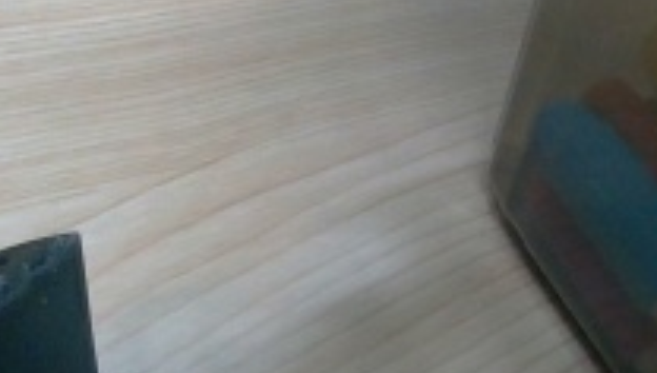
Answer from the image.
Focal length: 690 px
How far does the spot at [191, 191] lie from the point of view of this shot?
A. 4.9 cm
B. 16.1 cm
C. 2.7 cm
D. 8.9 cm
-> B. 16.1 cm
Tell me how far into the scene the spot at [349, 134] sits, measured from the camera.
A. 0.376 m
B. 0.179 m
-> B. 0.179 m
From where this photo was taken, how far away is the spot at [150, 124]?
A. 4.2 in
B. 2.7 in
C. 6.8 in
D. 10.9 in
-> C. 6.8 in
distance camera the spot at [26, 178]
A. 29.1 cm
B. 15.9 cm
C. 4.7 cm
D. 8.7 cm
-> B. 15.9 cm
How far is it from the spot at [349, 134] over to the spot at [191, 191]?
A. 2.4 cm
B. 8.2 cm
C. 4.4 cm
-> C. 4.4 cm
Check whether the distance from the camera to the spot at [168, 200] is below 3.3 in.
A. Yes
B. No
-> B. No
